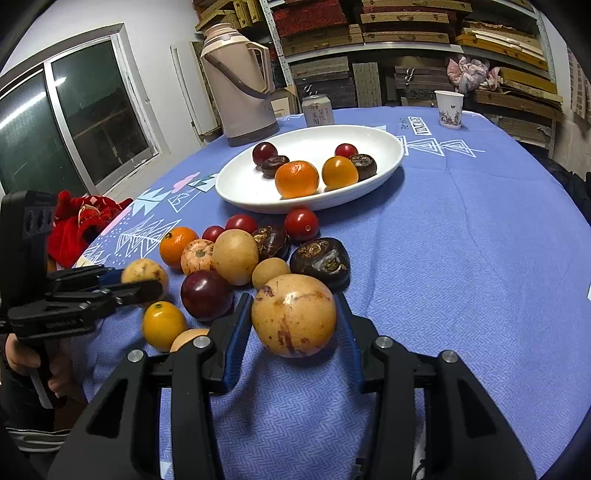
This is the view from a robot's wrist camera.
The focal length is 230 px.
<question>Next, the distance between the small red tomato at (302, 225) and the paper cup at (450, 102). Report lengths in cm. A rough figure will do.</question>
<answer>46 cm</answer>
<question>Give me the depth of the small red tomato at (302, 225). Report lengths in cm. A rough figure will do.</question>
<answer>19 cm</answer>
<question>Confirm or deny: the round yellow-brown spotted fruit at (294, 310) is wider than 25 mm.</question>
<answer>yes</answer>
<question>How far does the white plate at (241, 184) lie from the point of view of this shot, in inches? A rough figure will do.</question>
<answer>12 in</answer>
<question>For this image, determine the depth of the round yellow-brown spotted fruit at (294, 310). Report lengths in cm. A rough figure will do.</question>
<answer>10 cm</answer>
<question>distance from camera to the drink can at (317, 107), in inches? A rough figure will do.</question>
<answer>16 in</answer>
